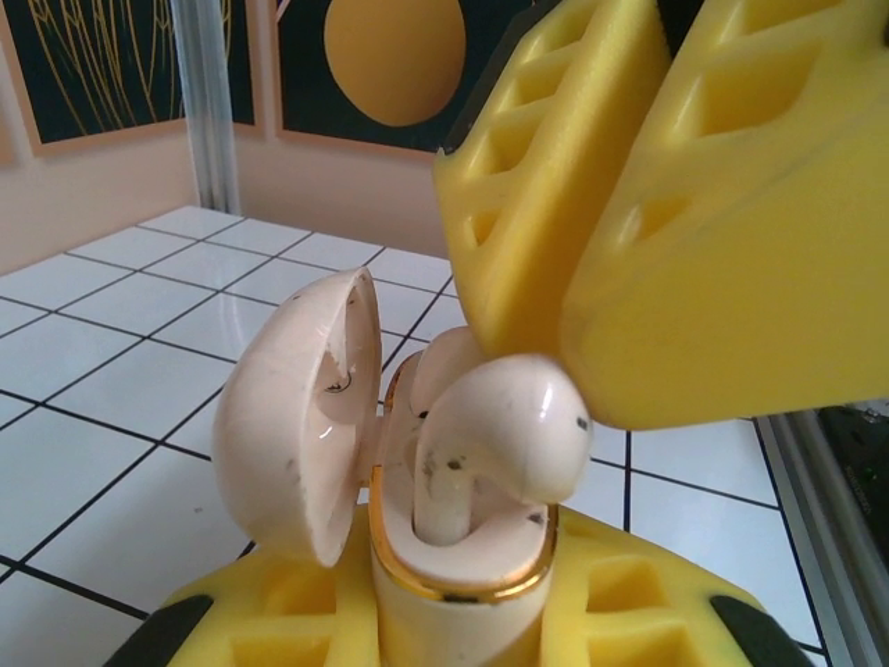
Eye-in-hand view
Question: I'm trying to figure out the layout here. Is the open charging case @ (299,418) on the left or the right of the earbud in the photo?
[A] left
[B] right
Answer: [A]

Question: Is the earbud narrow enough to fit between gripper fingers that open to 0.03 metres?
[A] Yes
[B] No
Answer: [A]

